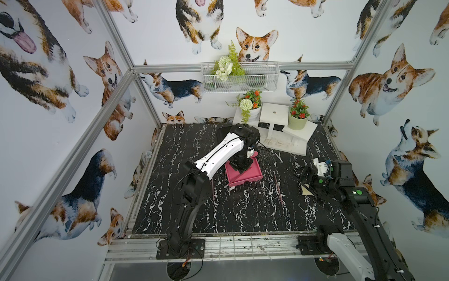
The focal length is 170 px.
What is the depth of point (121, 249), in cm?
76.1
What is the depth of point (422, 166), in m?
0.633
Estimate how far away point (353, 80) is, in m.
0.995
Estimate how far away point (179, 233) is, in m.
0.622
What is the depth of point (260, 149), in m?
1.100
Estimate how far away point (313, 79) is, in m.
1.038
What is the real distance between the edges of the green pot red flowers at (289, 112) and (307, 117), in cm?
9.6
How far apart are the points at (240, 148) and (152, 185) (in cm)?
61.3
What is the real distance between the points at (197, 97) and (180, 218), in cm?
74.4
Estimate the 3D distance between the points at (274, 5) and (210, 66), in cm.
39.6
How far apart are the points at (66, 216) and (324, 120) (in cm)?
142.9
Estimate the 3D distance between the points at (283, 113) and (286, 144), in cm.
22.5
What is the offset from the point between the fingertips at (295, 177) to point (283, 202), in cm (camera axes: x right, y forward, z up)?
-2.1, 11.8, -15.2
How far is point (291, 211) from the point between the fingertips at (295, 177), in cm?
20.7
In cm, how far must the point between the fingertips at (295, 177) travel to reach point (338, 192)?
22.2
